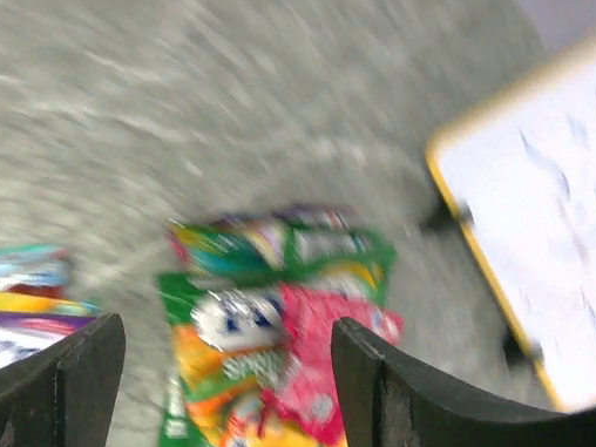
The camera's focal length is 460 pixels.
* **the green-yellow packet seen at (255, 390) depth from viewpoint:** 258 mm
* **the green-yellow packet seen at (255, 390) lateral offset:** right: 8 mm
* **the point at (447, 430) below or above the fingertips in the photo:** below
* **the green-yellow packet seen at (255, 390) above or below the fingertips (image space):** below
